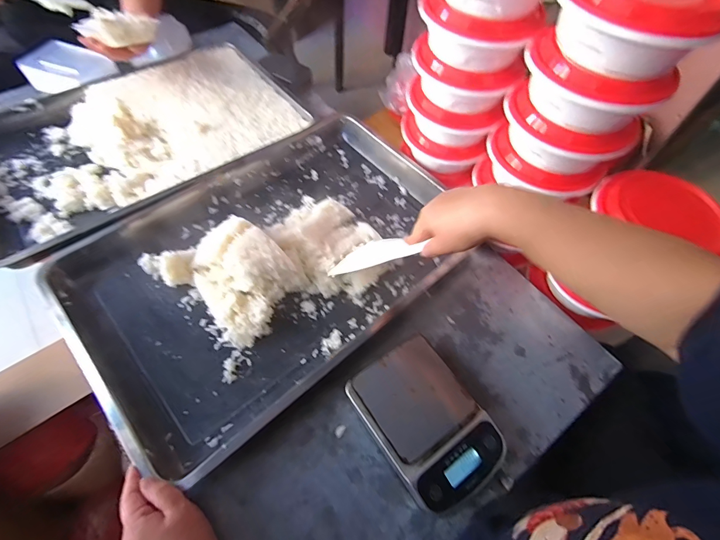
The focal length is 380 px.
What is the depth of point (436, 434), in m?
0.460
